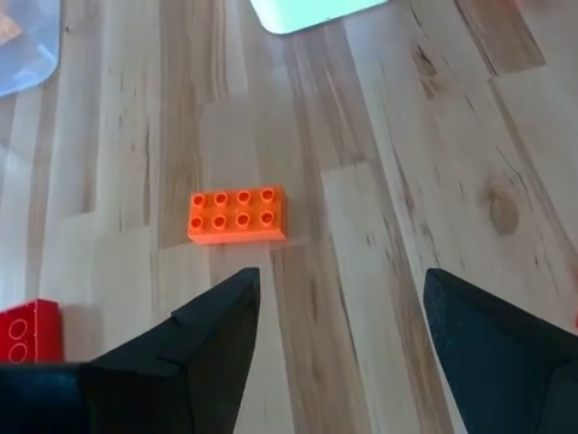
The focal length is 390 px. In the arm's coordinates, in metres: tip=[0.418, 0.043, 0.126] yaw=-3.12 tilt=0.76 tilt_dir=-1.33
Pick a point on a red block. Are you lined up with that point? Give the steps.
Red block: pixel (28, 328)
Spot straight below the gripper: (378, 338)
Offset right in the picture ~ -0.227 m
Offset up in the picture ~ 0.008 m
Picture right, in the arm's axes = (cos(yaw), sin(yaw)) = (cos(-3.12), sin(-3.12)) = (-1.000, -0.022)
Picture up, in the arm's axes = (-sin(yaw), cos(yaw)) = (0.022, -1.000)
Move = offset right * picture right + offset up * picture up = -0.227 * (-1.000, -0.022) + 0.008 * (0.022, -1.000) = (0.227, -0.003) m
New position = tip + move = (0.418, 0.043) + (0.227, -0.003) = (0.645, 0.040) m
Distance to move = sqrt(0.227**2 + (-0.003)**2) = 0.227 m
Lined up (within 0.02 m)? 0.227 >= 0.02, so no
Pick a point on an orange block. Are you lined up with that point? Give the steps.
Orange block: pixel (236, 215)
Spot straight below the gripper: (378, 338)
Offset right in the picture ~ -0.085 m
Offset up in the picture ~ 0.078 m
Picture right, in the arm's axes = (cos(yaw), sin(yaw)) = (cos(-3.12), sin(-3.12)) = (-1.000, -0.022)
Picture up, in the arm's axes = (-sin(yaw), cos(yaw)) = (0.022, -1.000)
Move = offset right * picture right + offset up * picture up = -0.085 * (-1.000, -0.022) + 0.078 * (0.022, -1.000) = (0.087, -0.076) m
New position = tip + move = (0.418, 0.043) + (0.087, -0.076) = (0.505, -0.033) m
Distance to move = sqrt(0.087**2 + (-0.076)**2) = 0.116 m
Lined up (within 0.02 m)? 0.116 >= 0.02, so no
